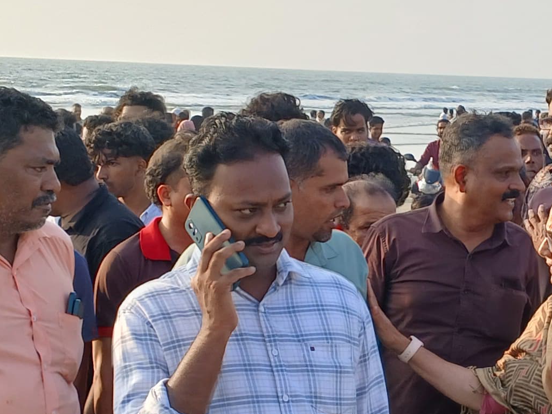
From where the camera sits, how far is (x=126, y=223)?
16.7 ft

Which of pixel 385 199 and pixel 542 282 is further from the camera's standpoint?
pixel 385 199

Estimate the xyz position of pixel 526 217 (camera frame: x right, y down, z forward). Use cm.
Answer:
(96, 4, 469)

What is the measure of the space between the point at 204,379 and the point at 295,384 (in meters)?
0.28

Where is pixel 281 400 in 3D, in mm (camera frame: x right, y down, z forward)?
(15, 451, 2892)

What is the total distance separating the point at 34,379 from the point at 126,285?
1.14m

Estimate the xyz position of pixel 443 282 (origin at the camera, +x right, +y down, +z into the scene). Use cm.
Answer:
(54, 24, 391)

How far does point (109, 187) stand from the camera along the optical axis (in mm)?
5948

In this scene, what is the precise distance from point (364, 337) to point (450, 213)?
1.03 meters

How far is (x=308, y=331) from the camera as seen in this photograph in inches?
117

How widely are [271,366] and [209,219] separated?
0.39m

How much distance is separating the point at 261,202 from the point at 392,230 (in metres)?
1.20

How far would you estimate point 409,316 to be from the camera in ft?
12.8

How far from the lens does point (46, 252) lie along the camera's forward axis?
3.45 m

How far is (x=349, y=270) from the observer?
13.4ft

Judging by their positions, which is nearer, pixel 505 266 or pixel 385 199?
pixel 505 266

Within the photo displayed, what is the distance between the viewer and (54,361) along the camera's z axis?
3.29 meters

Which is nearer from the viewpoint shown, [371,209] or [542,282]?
[542,282]

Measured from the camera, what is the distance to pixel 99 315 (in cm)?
430

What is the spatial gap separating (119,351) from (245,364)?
30 centimetres

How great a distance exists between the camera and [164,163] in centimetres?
449
